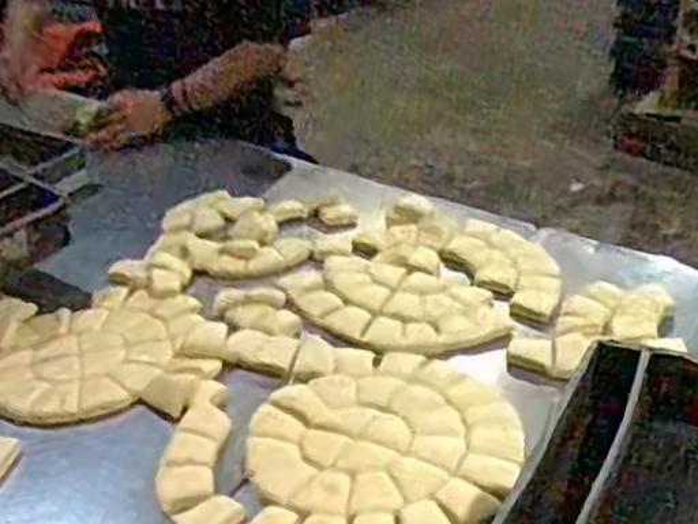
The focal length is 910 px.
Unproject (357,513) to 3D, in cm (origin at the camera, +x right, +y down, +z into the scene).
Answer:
(0.8, 22.1, 80.4)

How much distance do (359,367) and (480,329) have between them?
15.7 centimetres

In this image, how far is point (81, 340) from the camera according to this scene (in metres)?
1.04

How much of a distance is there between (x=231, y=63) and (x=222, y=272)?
60.3cm

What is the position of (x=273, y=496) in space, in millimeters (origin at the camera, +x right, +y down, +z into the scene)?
(-69, 214, 835)

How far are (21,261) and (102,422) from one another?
10.71 inches

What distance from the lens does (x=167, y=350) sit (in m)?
1.03

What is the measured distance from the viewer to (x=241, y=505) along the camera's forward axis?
83.6 centimetres

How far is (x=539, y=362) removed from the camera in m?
0.99

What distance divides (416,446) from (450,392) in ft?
0.29

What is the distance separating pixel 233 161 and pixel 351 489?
0.92 meters

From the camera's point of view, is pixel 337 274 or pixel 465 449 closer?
pixel 465 449

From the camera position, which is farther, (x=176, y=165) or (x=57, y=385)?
(x=176, y=165)

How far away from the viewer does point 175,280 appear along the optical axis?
1.15 m

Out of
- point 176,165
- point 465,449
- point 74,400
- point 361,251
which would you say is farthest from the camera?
point 176,165

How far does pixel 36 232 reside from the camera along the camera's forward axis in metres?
1.10

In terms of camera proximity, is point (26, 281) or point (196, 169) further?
point (196, 169)

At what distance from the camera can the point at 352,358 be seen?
1008 millimetres

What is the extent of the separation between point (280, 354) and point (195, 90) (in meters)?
0.75

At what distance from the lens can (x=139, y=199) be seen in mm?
1524

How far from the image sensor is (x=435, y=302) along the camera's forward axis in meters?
1.10

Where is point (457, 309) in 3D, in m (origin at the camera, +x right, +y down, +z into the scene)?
(0.129, 0.056, 1.089)

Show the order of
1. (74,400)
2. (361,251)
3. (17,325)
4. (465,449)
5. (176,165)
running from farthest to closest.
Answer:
(176,165)
(361,251)
(17,325)
(74,400)
(465,449)
